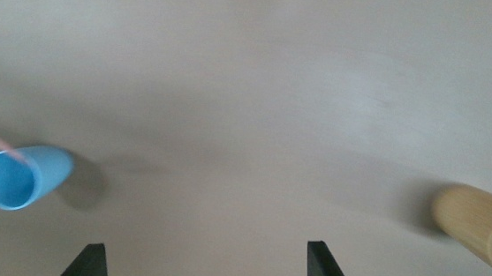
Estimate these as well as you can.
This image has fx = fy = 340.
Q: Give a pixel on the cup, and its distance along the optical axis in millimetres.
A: (25, 175), 488 millimetres
